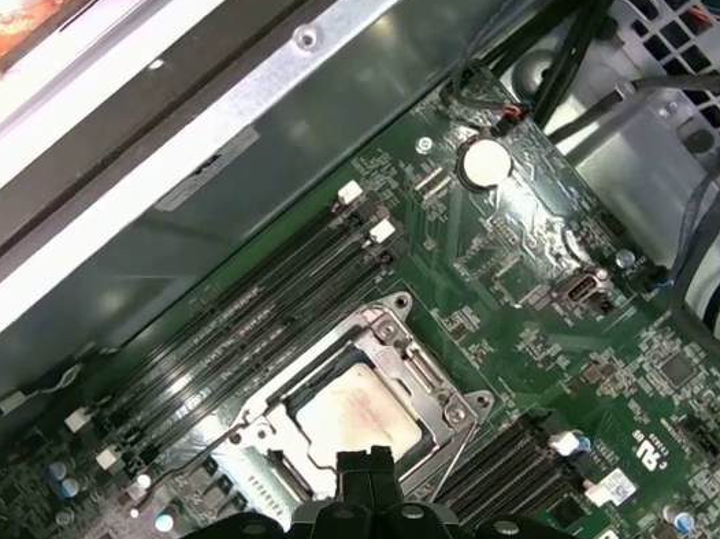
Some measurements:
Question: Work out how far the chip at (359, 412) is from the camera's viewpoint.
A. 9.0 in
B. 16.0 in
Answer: A. 9.0 in

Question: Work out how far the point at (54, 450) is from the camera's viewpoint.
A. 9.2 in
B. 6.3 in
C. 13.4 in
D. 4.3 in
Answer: A. 9.2 in

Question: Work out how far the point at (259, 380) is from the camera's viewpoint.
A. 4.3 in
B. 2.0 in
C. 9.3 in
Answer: C. 9.3 in

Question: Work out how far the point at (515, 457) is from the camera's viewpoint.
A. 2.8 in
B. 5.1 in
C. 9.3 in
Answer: C. 9.3 in

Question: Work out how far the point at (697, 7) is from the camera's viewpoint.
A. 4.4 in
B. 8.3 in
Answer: B. 8.3 in

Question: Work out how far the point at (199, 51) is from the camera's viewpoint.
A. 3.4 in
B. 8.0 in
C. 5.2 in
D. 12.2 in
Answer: A. 3.4 in

